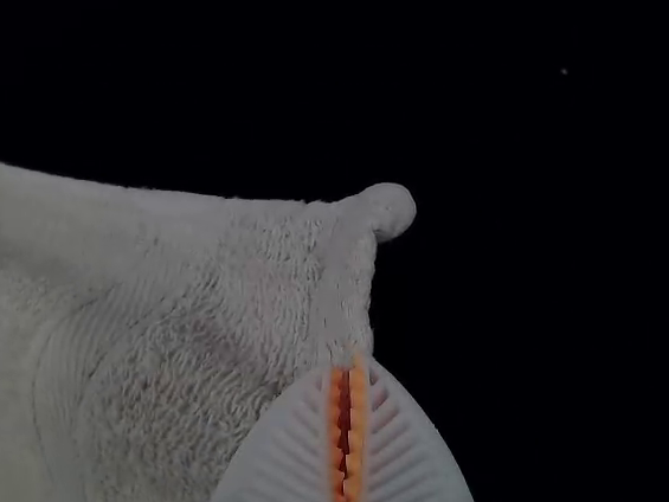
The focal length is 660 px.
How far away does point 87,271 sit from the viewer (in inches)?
6.88

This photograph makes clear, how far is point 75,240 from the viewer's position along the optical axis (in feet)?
0.581

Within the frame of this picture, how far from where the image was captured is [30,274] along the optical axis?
6.99 inches

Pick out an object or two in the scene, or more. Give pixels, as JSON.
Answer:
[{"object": "towel", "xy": [186, 328]}]

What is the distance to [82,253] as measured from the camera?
0.577 ft

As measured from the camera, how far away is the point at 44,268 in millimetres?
177

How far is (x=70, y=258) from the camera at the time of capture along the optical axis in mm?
176

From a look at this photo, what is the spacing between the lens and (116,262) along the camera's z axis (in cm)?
17.4
